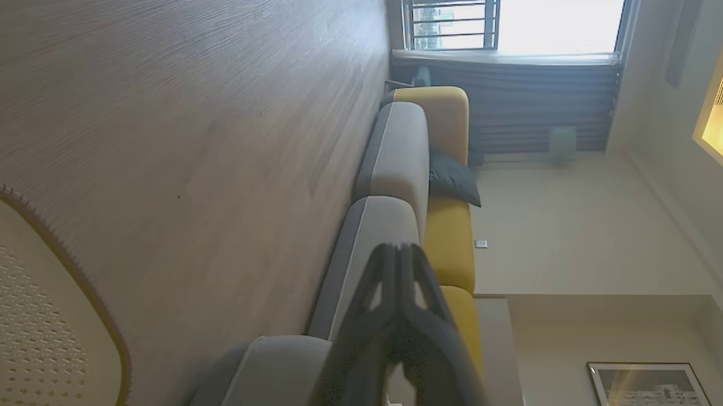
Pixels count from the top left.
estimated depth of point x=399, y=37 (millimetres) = 3721
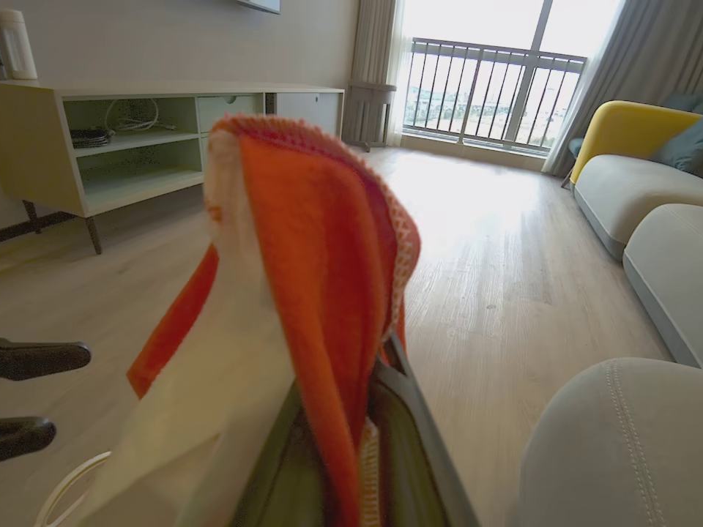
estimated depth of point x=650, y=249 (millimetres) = 1214
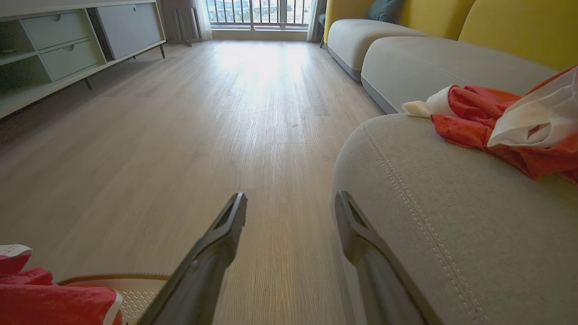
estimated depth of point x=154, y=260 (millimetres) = 556
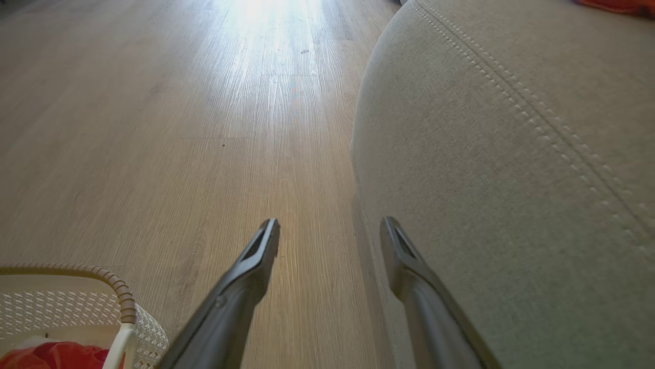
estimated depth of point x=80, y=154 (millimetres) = 535
